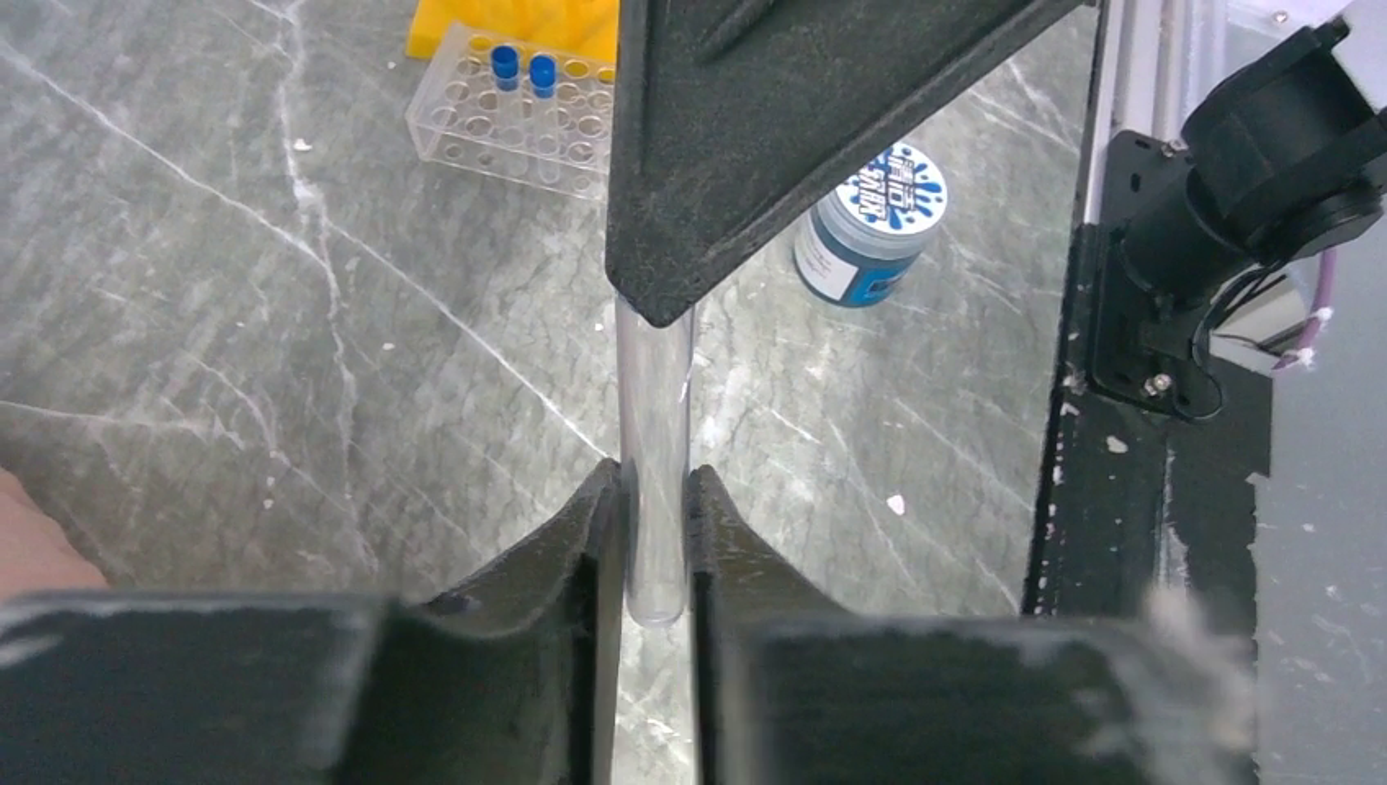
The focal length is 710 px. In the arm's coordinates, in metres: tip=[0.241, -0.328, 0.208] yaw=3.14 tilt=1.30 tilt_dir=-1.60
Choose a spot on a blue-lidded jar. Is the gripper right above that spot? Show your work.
Blue-lidded jar: at (864, 229)
Where the gripper would land: (662, 479)
Gap right in the image ≈ 0.101 m
Gap up in the image ≈ 0.168 m
Image right, in the arm's axes = (cos(yaw), sin(yaw)) = (cos(3.14), sin(3.14)) = (-1.000, 0.002)
Image up, in the arm's axes = (-sin(yaw), cos(yaw)) = (-0.002, -1.000)
Move = gap right · image right + gap up · image up = 0.101 · (-1.000, 0.002) + 0.168 · (-0.002, -1.000) = (-0.101, -0.168) m
Goal = tip + move = (0.241, -0.328) + (-0.101, -0.168) = (0.140, -0.496) m
Length of the move = √((-0.101)² + (-0.168)²) = 0.196 m
Lined up (within 0.02 m)? 0.196 ≥ 0.02, so no
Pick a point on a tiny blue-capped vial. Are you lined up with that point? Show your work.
Tiny blue-capped vial: at (542, 64)
Where the gripper would land: (662, 479)
Gap right in the image ≈ -0.057 m
Gap up in the image ≈ 0.233 m
Image right, in the arm's axes = (cos(yaw), sin(yaw)) = (cos(3.14), sin(3.14)) = (-1.000, 0.002)
Image up, in the arm's axes = (-sin(yaw), cos(yaw)) = (-0.002, -1.000)
Move = gap right · image right + gap up · image up = -0.057 · (-1.000, 0.002) + 0.233 · (-0.002, -1.000) = (0.057, -0.233) m
Goal = tip + move = (0.241, -0.328) + (0.057, -0.233) = (0.298, -0.561) m
Length of the move = √(0.057² + (-0.233)²) = 0.240 m
Lined up (within 0.02 m)? 0.240 ≥ 0.02, so no
